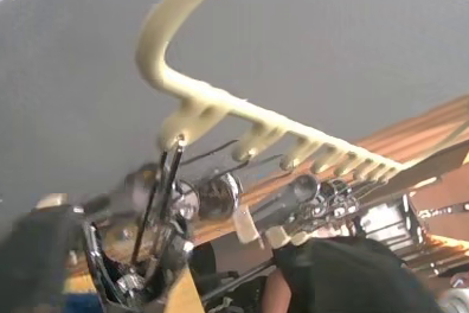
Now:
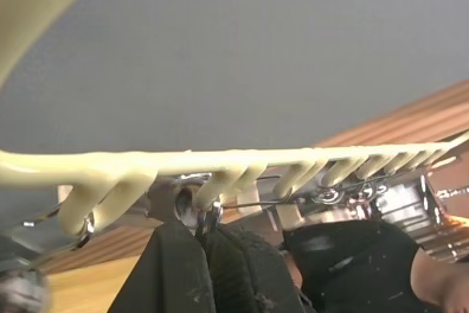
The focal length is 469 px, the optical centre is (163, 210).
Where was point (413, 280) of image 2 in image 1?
hidden
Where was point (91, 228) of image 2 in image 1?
moved
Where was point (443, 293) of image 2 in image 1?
hidden
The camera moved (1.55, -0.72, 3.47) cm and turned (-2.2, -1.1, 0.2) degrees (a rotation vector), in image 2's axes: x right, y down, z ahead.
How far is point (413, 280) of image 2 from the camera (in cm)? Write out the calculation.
In image 1: hidden, so can't triangulate
Depth ≈ 108.1 cm
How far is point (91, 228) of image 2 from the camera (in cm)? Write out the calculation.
In image 1: it moved, so can't triangulate
Depth ≈ 8.8 cm
